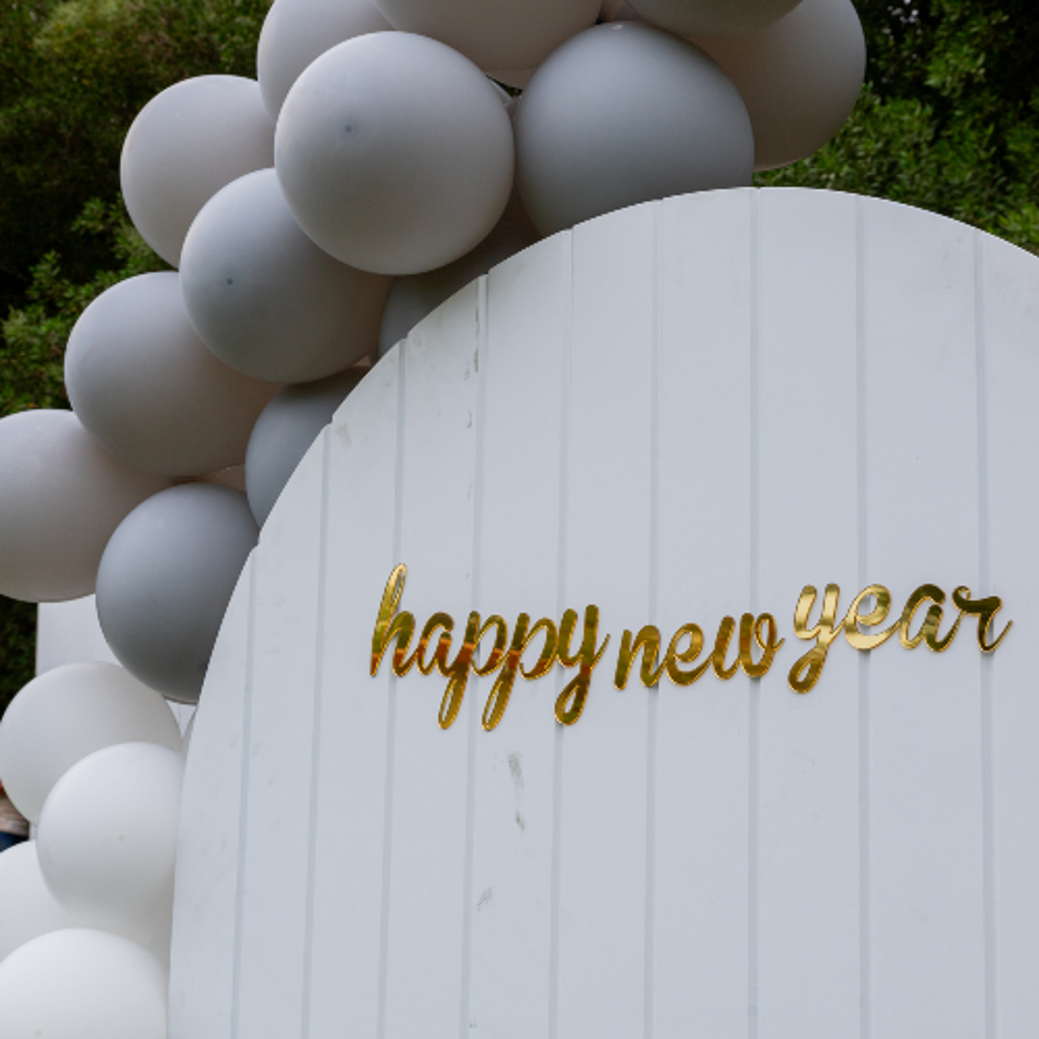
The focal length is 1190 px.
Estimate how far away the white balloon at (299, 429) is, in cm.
172.3
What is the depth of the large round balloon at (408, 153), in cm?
142.2
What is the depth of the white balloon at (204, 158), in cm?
188.2
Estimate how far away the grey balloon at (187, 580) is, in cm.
176.0
